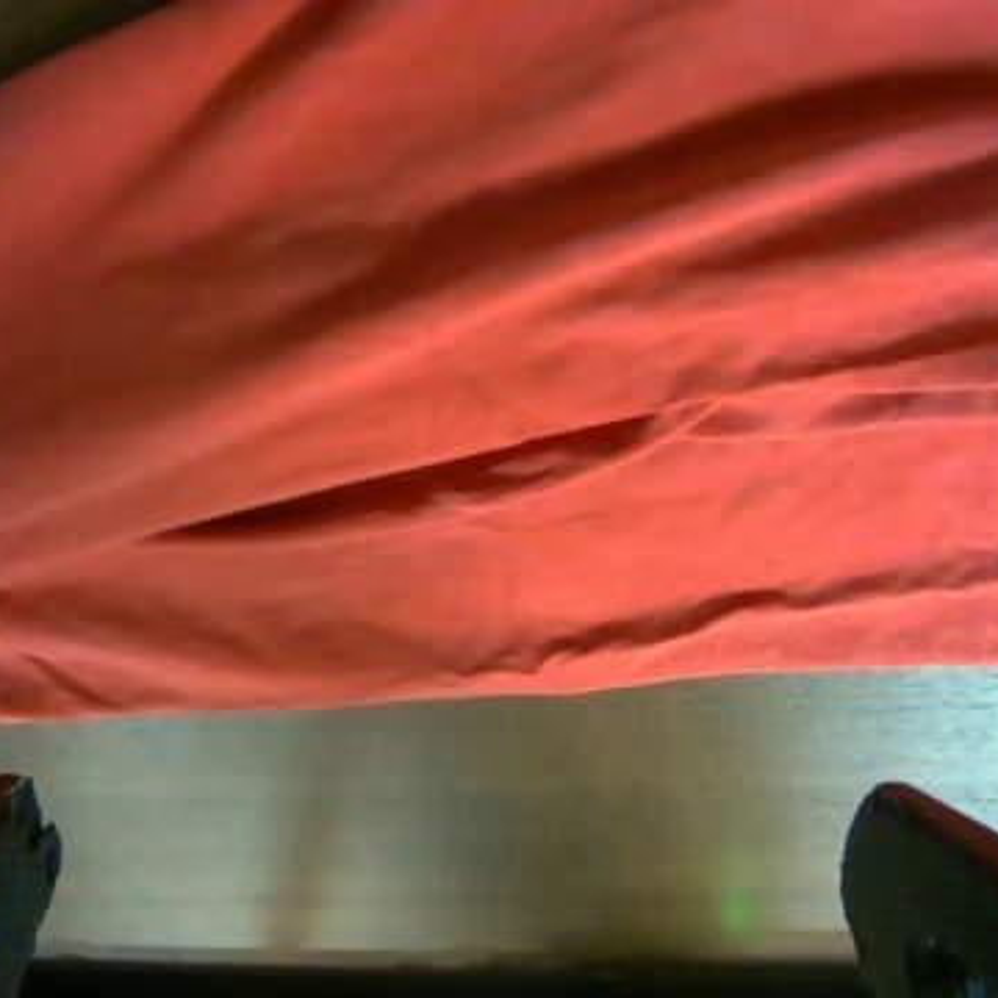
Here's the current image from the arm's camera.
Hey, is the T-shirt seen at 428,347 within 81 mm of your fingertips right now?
nope
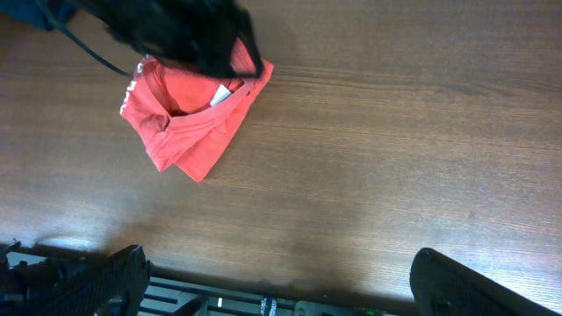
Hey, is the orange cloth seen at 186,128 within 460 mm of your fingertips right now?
yep
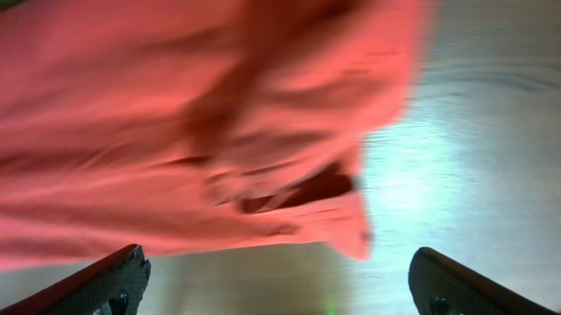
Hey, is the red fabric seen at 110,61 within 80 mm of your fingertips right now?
nope
